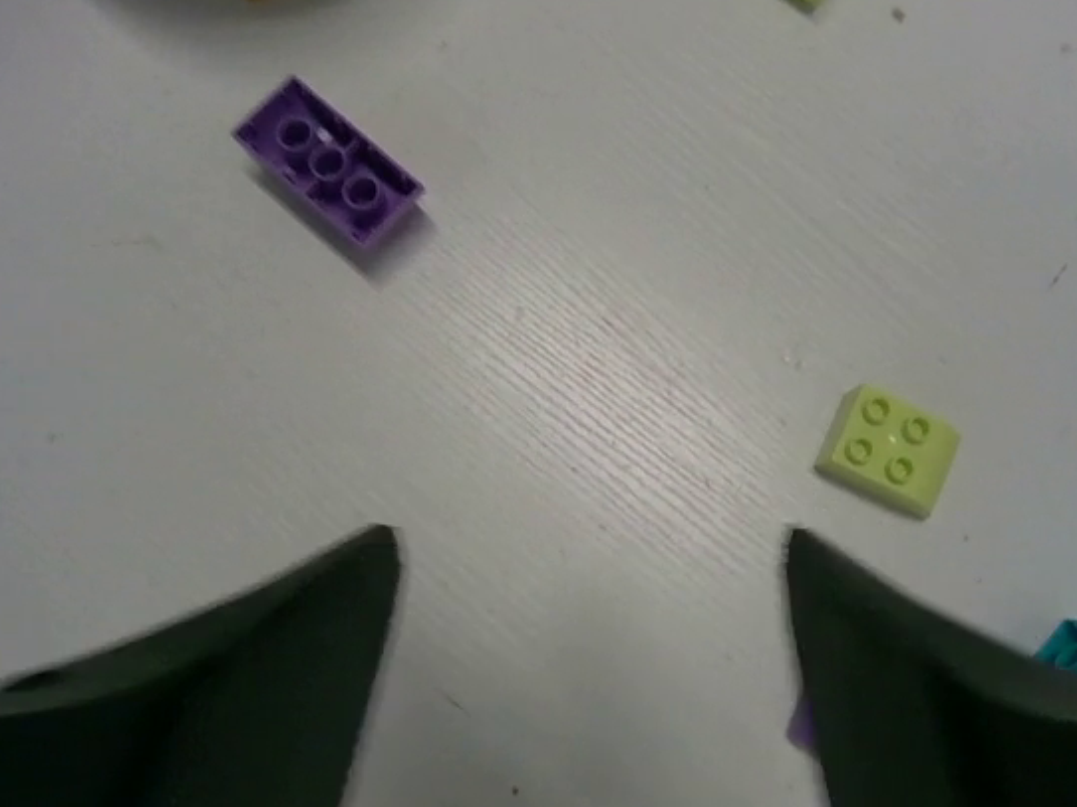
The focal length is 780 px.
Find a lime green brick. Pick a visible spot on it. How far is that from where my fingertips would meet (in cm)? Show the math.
Where the fingertips would meet: at (589, 546), depth ≈ 14.9 cm
Lime green brick: at (889, 448), depth ≈ 27.9 cm
Ahead = object depth − fingertip depth = 27.9 − 14.9 = 13.0 cm
Right of the fingertips ≈ 10.2 cm
Down from the fingertips ≈ -2.0 cm
Total distance = √(ahead² + right² + down²) = √(13.0² + 10.2² + (-2.0)²) = 16.6 cm
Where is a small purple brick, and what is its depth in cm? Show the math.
Location: (297, 134)
Edge pixels: (299, 196), (356, 132)
Size in pixels = √((356 − 299)² + (196 − 132)²) = 86 px
True size ≈ 3.2 cm
Depth = focal length × true size ÷ size in pixels = 780 × 3.2 ÷ 86 = 29.0 cm
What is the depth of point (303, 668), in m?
0.105
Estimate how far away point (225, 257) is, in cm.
28.9
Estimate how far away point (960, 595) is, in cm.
29.3
